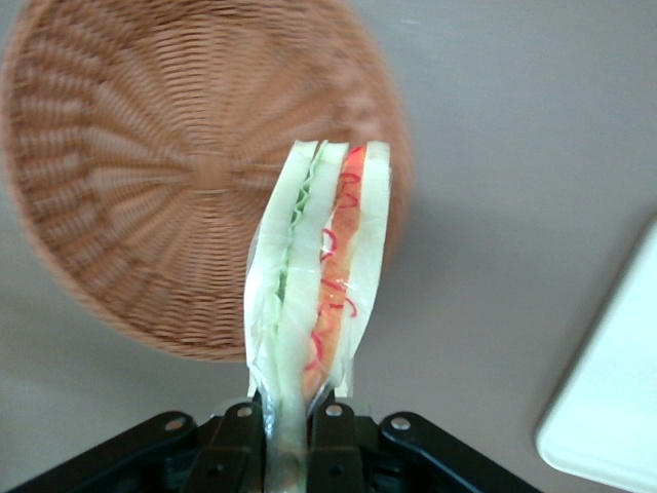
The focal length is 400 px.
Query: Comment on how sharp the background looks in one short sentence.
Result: The background is blurry and out of focus.
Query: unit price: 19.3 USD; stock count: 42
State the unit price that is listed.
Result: 19.3 USD
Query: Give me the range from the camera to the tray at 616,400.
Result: 0.354 m
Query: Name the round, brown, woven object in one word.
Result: Basket
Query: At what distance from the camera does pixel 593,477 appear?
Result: 0.375 m
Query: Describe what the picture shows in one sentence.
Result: A black gripper holds a plastic-wrapped sandwich above a grey surface with a round wicker basket and a white object with rounded corners.
